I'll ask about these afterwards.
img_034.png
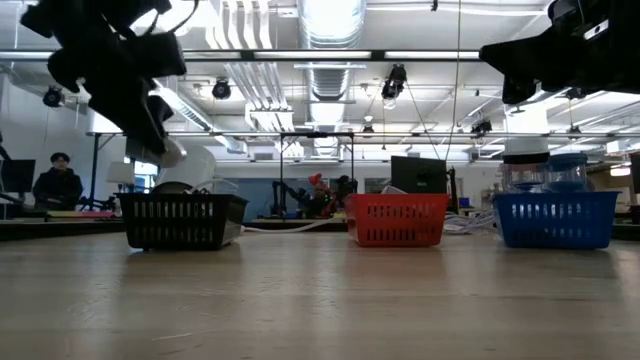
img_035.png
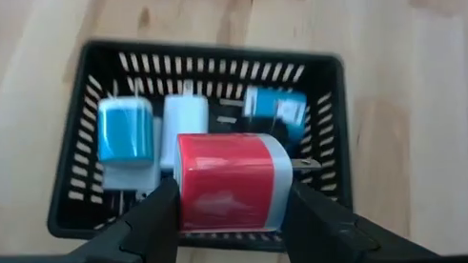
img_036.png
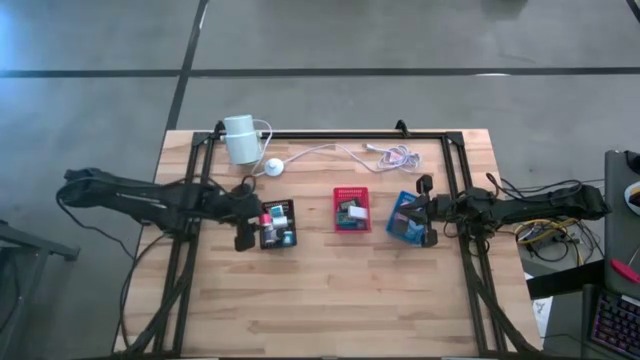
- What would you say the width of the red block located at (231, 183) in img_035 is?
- 0.035 m
